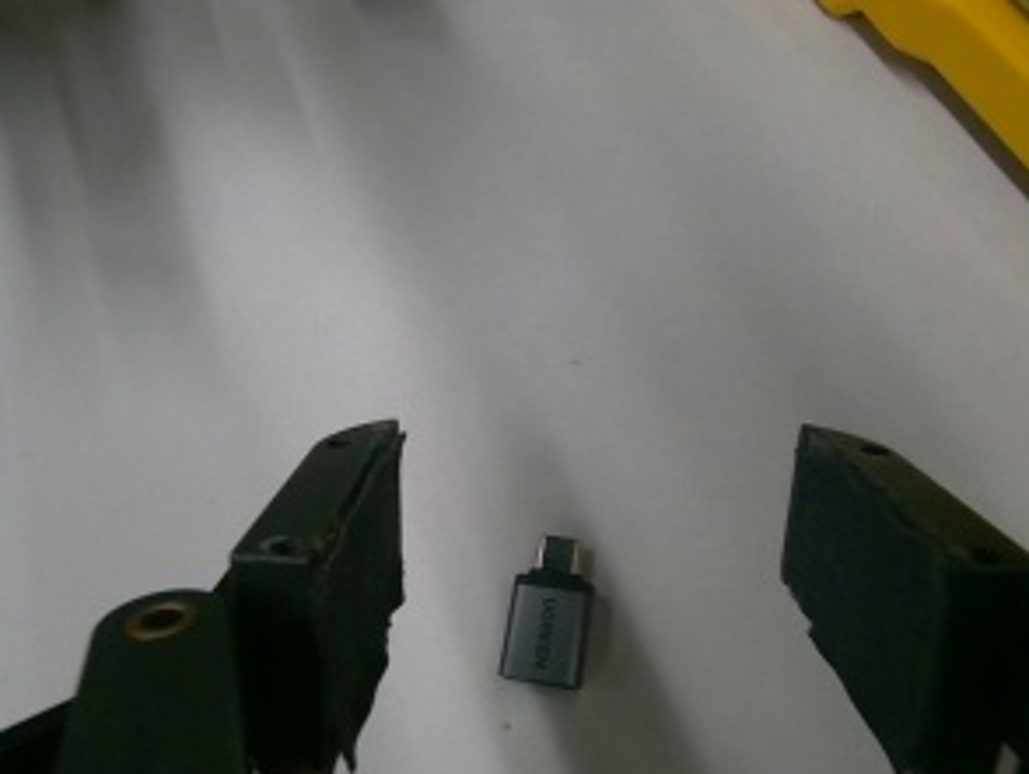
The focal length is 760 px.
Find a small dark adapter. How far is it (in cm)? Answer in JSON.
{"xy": [544, 649], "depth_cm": 13.3}
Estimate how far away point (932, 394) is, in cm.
15.5
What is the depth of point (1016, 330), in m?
0.16
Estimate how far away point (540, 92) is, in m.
0.20
